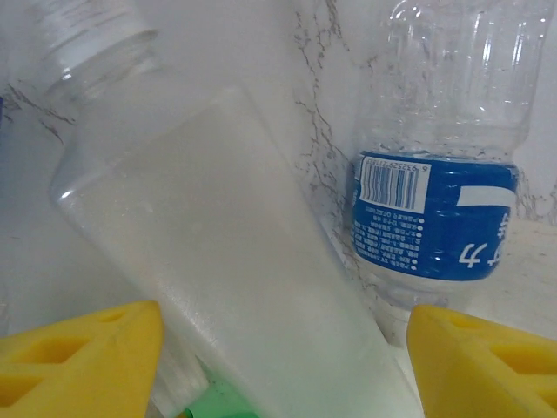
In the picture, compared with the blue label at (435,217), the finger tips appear lower.
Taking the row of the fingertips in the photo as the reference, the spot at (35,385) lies below it.
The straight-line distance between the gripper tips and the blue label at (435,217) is 6.8 centimetres.
